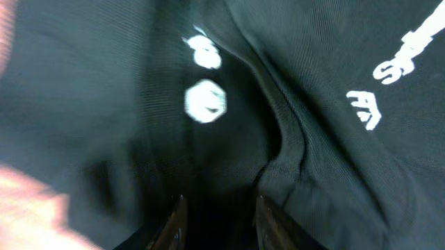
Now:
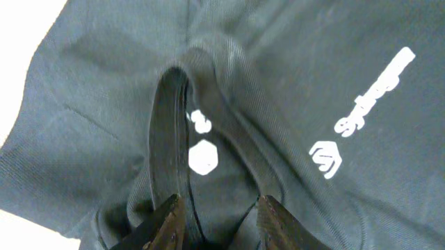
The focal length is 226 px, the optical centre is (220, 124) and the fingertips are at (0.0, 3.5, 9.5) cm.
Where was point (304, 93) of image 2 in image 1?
[337, 27]
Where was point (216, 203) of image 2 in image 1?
[224, 154]
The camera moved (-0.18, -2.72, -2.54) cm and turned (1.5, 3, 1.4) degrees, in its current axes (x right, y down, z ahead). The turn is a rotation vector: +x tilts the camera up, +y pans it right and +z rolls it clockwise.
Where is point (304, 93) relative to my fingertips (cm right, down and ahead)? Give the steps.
Same point in image 1: (337, 27)
Lens distortion: small
With the camera's turn undone = (337, 27) rotated by (-1.5, -3, -1.4) degrees = (319, 34)
Parallax in y = 34 - 93 = -59 px
Pixels from centre = 34 - 124 = -90 px
Depth = (focal length × move down - pixels from centre × move ahead) / parallax = (226 × (-2.72) - (-90) × (-2.54)) / (-59) = (-614.72 - 228.6) / (-59) = -843.32 / (-59) = 14.3 cm
Right of the camera = (x - centre x) × depth / focal length = (304 - 220) × 14.3 / 226 = 5.3 cm
Down from the camera = (y - centre y) × depth / focal length = (93 - 124) × 14.3 / 226 = -2.0 cm
Offset = (right, down, depth) - fingertips = (5.3, -2.0, 14.3) - (0.0, 3.5, 9.5) = (5.3, -5.5, 4.8) cm
Between the fingers? no
